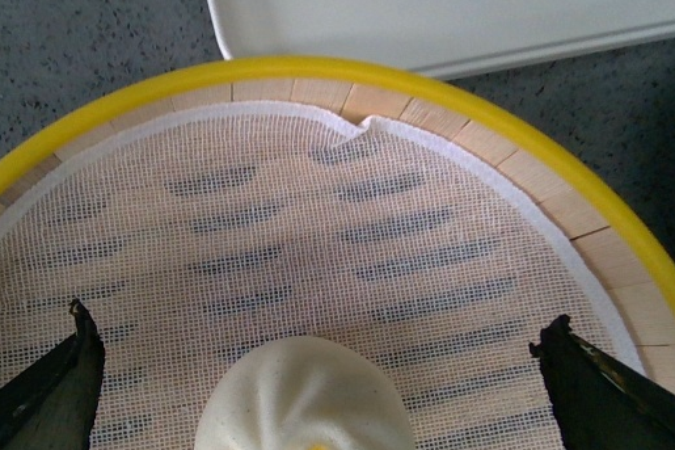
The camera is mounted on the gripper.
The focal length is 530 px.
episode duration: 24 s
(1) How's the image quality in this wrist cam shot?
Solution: It's a bit soft and grainy, with fairly dim, uneven lighting.
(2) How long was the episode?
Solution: The episode lasted 24 s.
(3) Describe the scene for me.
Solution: A round wooden steamer with a yellow rim sits on a dark speckled surface, lined with a mesh cloth over a slatted base. A white, pleated bun-like item is on the cloth at the bottom of the view, between two dark gripper fingers. Part of a white tray shows at the top.
(4) How would the gripper need to translate, in its own coordinates, for its tips to touch the bamboo steamer at (376,75)? Use cm.
Solution: right: 2.0 centimetres / up: 3.5 centimetres / forward: 6.8 centimetres
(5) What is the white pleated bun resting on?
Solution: It's resting on the mesh cloth inside the round steamer.
